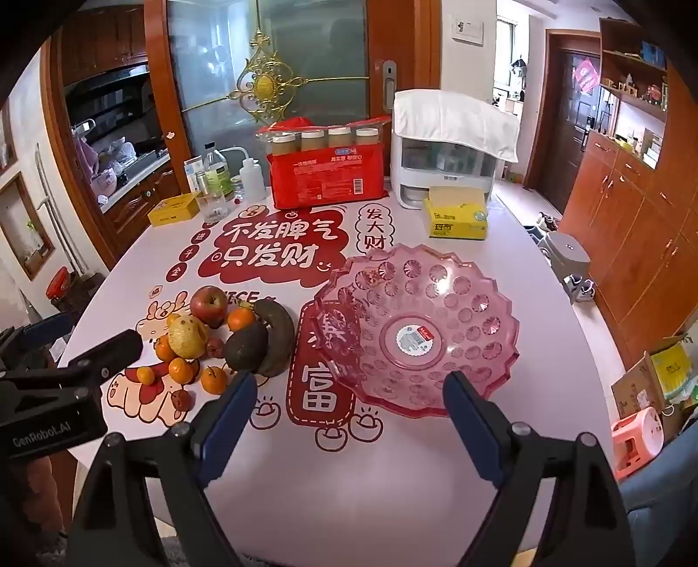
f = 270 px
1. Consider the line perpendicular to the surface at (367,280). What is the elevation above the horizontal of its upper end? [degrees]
43 deg
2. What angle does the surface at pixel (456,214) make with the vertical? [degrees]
63 deg
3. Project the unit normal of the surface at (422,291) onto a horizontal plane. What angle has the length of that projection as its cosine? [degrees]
56 deg
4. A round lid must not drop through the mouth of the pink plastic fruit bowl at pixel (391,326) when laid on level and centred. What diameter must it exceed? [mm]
252 millimetres
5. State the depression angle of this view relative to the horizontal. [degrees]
45 deg
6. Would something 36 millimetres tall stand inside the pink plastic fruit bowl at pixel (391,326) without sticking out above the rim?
yes
